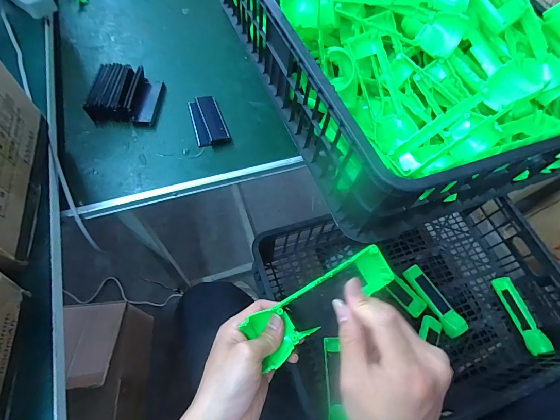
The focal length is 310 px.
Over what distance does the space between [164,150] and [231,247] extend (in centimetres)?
73.0

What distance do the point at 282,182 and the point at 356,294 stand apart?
1.074 m

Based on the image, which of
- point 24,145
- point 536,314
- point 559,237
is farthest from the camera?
point 559,237

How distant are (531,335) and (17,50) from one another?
1137 mm

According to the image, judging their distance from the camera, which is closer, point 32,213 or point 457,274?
point 32,213

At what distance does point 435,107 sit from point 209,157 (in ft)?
1.058

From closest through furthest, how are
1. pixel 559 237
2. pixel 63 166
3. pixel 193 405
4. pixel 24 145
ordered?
pixel 193 405, pixel 24 145, pixel 63 166, pixel 559 237

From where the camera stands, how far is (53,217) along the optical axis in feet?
1.228

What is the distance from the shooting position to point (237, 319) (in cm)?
31.0

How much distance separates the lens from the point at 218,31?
617mm

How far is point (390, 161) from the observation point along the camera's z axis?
0.377m

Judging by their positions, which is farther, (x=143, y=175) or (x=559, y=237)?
(x=559, y=237)

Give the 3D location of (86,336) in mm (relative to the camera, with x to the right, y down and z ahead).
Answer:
(-476, 309, 766)

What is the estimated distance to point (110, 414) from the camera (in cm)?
70.5

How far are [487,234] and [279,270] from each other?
0.555 m

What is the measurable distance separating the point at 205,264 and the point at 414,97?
0.934 meters

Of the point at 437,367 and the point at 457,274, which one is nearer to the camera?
the point at 437,367

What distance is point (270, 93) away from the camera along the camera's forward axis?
517mm

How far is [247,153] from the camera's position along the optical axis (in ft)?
1.552

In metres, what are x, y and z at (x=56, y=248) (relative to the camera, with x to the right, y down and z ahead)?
(-0.258, 0.044, 0.359)

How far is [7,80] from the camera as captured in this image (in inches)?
13.46

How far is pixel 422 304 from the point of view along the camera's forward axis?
0.709 metres

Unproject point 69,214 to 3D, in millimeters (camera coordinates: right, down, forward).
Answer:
(-276, 6, 407)
